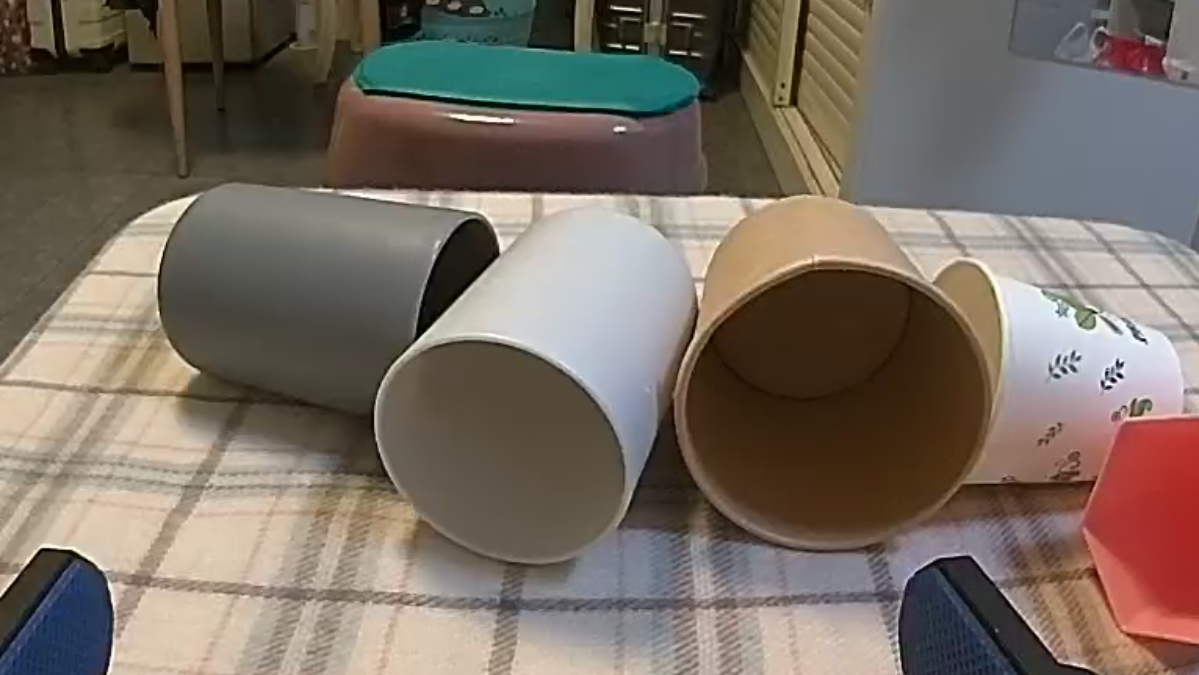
A curtain drawn sideways across the camera's view hides the brown kraft paper cup at pixel column 830, row 392 sooner than the plain white cylindrical cup at pixel column 540, row 407. Was it drawn from the right or left?
Answer: right
In standard image pixel coordinates, would the check x(the matte grey cylindrical cup at pixel column 306, row 314) > x(the plain white cylindrical cup at pixel column 540, row 407) pass?
Answer: no
If the image centre were the origin and the x-axis pointed left, would the matte grey cylindrical cup at pixel column 306, row 314's x value be negative or positive?
Answer: positive
